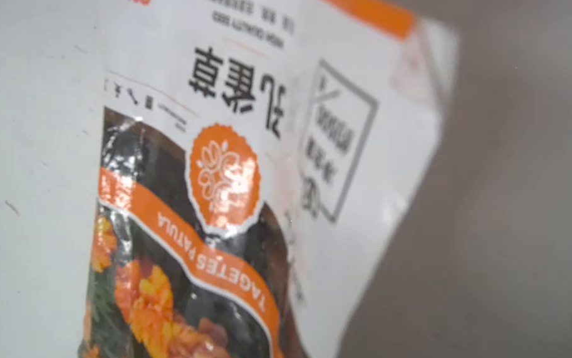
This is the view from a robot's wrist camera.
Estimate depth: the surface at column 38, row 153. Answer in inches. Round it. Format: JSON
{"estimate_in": 6}
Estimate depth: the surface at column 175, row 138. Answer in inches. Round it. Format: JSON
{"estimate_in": 4}
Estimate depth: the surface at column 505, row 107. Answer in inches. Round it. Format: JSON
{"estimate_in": 3}
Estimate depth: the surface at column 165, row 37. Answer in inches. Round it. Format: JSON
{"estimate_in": 4}
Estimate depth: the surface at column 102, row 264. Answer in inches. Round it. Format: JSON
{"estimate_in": 5}
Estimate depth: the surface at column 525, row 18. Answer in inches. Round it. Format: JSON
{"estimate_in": 3}
